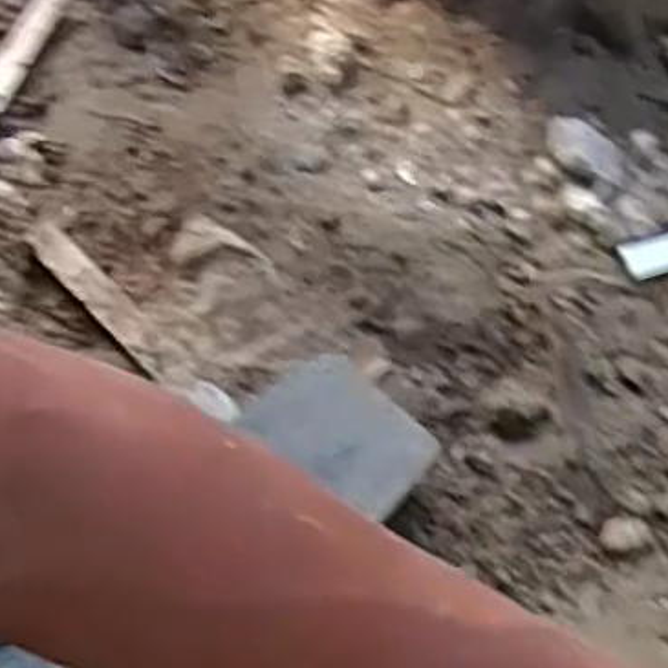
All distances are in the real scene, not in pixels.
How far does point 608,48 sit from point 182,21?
31.2cm

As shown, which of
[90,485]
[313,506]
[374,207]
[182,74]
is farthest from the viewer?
[182,74]

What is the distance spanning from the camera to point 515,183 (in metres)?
0.71

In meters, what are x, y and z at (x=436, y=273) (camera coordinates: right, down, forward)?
(0.064, -0.038, 0.677)

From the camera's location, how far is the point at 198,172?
2.312 ft

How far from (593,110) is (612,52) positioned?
0.07m

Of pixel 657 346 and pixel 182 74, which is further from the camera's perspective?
pixel 182 74

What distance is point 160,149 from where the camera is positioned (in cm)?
71.8

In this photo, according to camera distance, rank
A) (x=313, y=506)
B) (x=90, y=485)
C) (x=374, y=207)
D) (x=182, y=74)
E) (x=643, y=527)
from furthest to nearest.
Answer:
(x=182, y=74) > (x=374, y=207) > (x=643, y=527) > (x=313, y=506) > (x=90, y=485)

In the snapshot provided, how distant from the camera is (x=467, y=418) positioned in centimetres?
64.2

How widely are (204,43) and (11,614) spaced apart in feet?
1.75

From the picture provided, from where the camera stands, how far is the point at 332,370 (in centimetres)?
62.0

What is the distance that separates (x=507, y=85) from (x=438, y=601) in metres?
0.47

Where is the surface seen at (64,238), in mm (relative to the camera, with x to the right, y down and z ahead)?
(-166, -59, 678)

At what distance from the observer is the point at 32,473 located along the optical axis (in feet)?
0.98

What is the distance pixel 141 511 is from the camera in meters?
0.31

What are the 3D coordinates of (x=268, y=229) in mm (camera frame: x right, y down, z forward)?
(-41, -66, 685)

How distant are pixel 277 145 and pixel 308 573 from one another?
1.415 feet

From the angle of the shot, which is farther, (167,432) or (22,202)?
(22,202)

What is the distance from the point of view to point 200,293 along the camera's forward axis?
2.194 feet

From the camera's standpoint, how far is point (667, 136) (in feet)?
2.46

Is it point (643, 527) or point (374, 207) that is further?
point (374, 207)

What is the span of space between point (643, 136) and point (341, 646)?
0.51m
